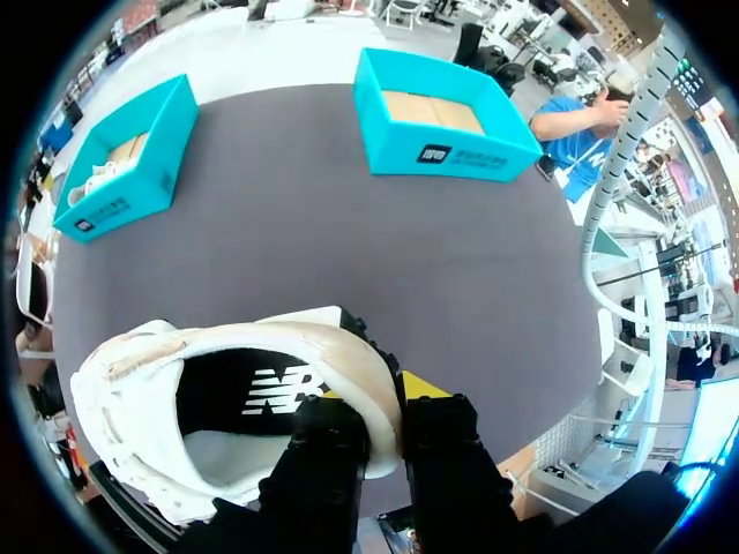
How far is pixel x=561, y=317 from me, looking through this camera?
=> 19.6 inches.
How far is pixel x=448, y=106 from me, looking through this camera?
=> 21.2 inches.
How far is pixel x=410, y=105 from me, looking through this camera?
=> 19.6 inches.
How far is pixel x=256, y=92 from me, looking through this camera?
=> 15.9 inches.
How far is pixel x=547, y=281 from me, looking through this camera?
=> 19.9 inches.
